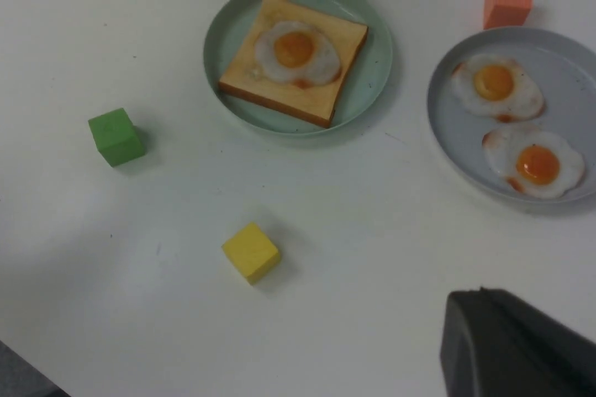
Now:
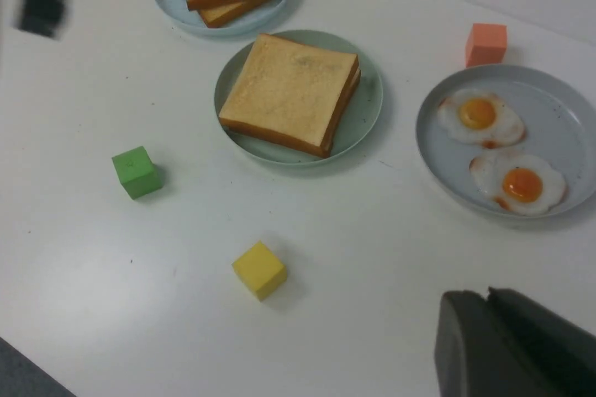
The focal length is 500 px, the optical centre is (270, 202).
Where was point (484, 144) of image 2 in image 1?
[499, 118]
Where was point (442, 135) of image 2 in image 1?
[455, 106]
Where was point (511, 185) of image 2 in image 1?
[526, 165]
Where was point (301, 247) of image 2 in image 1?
[297, 226]
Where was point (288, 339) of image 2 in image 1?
[280, 327]
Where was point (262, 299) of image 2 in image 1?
[253, 283]
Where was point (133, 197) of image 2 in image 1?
[112, 165]
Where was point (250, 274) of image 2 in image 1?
[242, 258]
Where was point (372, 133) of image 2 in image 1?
[378, 100]
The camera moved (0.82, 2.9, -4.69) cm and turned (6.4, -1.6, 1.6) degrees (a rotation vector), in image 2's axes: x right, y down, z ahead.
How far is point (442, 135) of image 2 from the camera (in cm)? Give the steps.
In image 1: (455, 106)
Lens distortion: small
With the camera's turn undone = (455, 106) rotated by (-6.4, 1.6, -1.6) degrees = (466, 157)
Parallax in x = 466 - 442 = 24 px
Pixels from centre = 466 - 270 = 196 px
Depth = (focal length * move right - pixels from centre * move ahead) / parallax = (500 * 0.82 - 196 * (-4.69)) / 24 = (410 - (-919.24)) / 24 = 1329.24 / 24 = 55.4 cm
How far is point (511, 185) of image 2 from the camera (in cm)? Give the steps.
In image 1: (526, 165)
Lens distortion: small
With the camera's turn undone = (526, 165) rotated by (-6.4, 1.6, -1.6) degrees = (543, 213)
Parallax in x = 543 - 511 = 32 px
Pixels from centre = 543 - 270 = 273 px
Depth = (focal length * move right - pixels from centre * move ahead) / parallax = (500 * 0.82 - 273 * (-4.69)) / 32 = (410 - (-1280.37)) / 32 = 1690.37 / 32 = 52.8 cm
